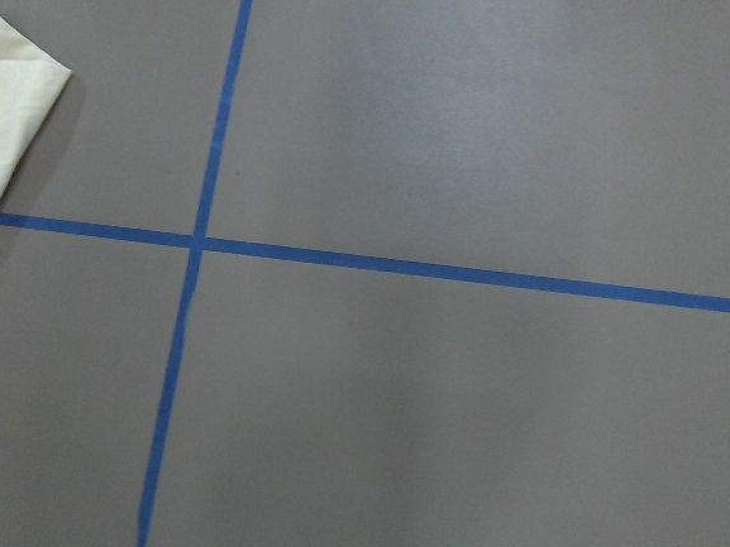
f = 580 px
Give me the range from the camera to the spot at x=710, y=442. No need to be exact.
0.39 metres
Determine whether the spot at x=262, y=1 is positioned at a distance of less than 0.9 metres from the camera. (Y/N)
Y
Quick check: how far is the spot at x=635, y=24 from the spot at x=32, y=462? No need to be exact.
0.55 metres
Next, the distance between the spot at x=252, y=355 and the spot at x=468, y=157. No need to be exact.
0.22 metres
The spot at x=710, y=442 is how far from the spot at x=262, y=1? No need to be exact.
0.46 metres
